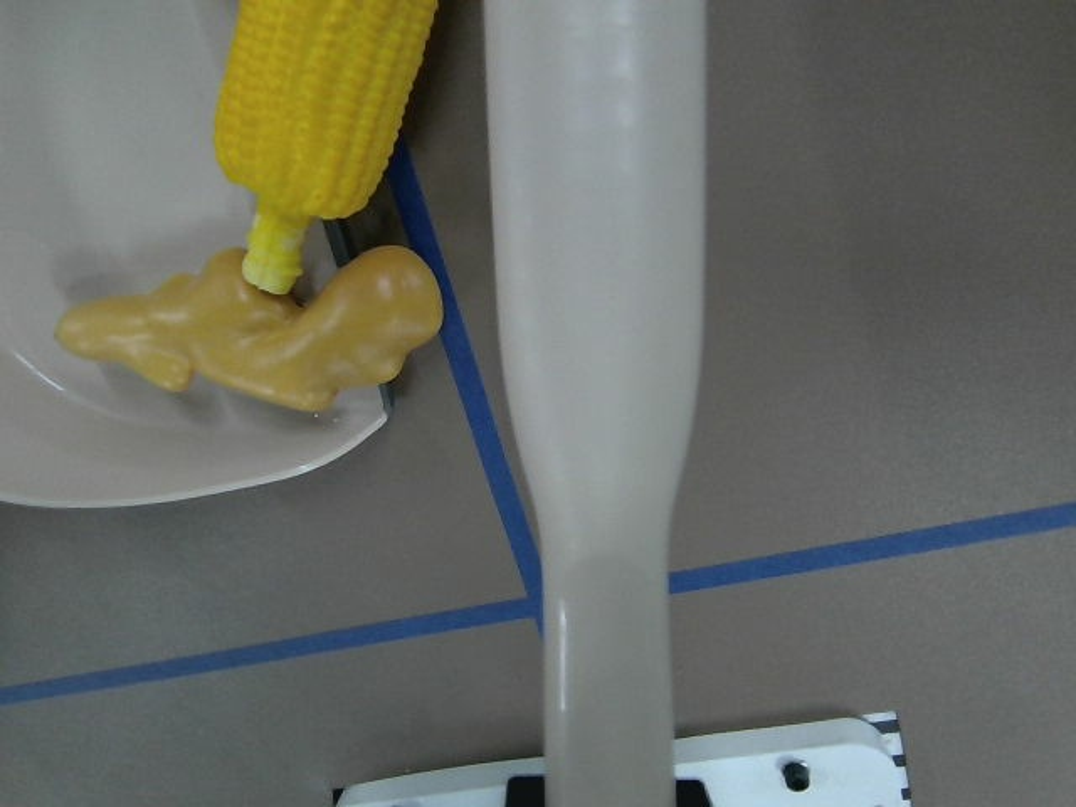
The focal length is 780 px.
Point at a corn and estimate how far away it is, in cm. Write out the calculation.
Pixel: (320, 76)
Opposite edges: (217, 115), (389, 154)
Span in the image = sqrt((389 - 217)^2 + (154 - 115)^2) = 176 px
Physical span ≈ 5.0 cm
Distance = focal length * physical span / span in the image = 780 * 5.0 / 176 = 22.2 cm
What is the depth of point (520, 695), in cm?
34.3
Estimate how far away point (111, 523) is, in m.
0.34
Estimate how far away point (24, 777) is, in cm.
40.4
